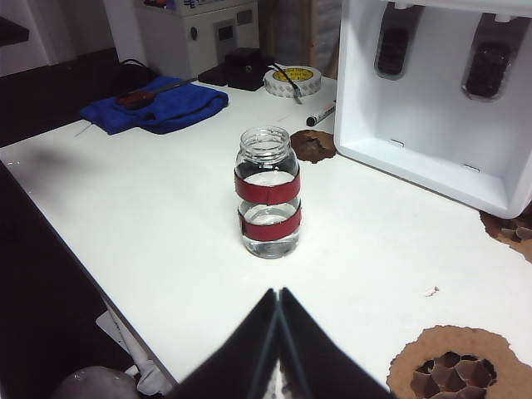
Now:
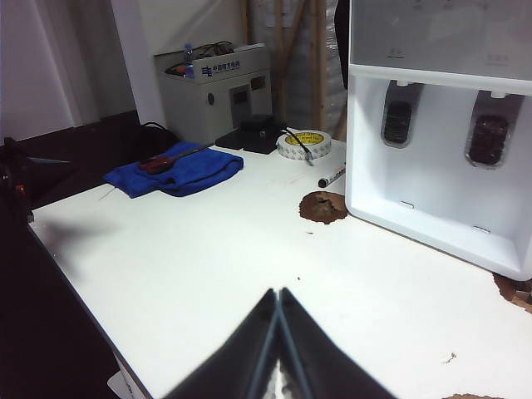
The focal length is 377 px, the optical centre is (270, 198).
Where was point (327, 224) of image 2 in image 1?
[314, 163]
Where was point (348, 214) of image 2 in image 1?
[336, 153]
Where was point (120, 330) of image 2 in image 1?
[100, 267]
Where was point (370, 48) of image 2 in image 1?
out of view
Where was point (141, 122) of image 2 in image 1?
[120, 60]
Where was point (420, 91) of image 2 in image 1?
[418, 15]
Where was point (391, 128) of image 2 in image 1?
[385, 57]
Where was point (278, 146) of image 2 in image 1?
[265, 83]
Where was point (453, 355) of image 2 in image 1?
[436, 289]
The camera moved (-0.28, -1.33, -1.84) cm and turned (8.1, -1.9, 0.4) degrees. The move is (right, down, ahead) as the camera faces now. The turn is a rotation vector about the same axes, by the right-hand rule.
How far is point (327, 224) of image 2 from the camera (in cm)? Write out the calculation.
Same point in image 1: (314, 163)
Lens distortion: small
Corrected for the turn = (314, 163) rotated by (-8.1, 1.9, -0.4) degrees = (327, 216)
Parallax in y = 216 − 224 = -8 px, too small to triangulate
Estimated depth ≈ 56.2 cm
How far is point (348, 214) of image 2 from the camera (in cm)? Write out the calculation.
Same point in image 1: (336, 153)
Lens distortion: small
Corrected for the turn = (336, 153) rotated by (-8.1, 1.9, -0.4) degrees = (348, 206)
Parallax in y = 206 − 214 = -8 px, too small to triangulate
Estimated depth ≈ 58.5 cm
